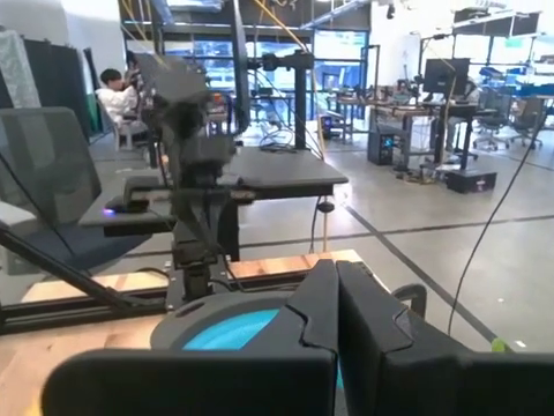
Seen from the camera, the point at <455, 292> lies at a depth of 229.6 cm.
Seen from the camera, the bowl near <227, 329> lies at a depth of 35.8 cm.
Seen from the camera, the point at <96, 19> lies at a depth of 523.7 cm.
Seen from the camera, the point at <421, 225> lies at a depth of 327.8 cm.
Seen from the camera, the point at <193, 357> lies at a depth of 3.5 cm.
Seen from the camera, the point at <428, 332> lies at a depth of 6.3 cm.
